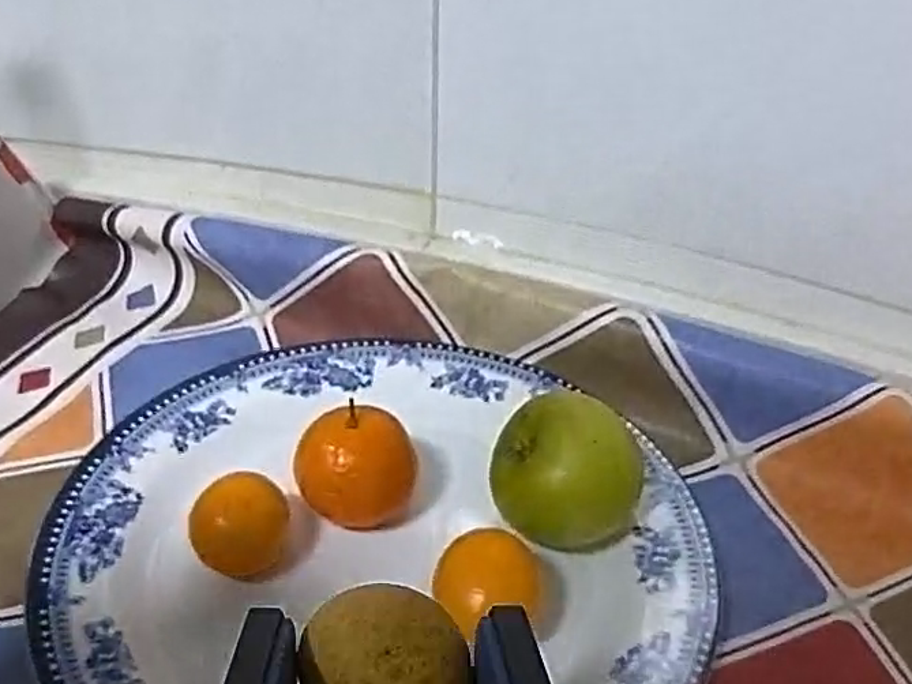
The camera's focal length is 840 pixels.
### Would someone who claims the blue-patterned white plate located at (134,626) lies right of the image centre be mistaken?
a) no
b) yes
b

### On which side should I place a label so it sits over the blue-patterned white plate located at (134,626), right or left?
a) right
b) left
b

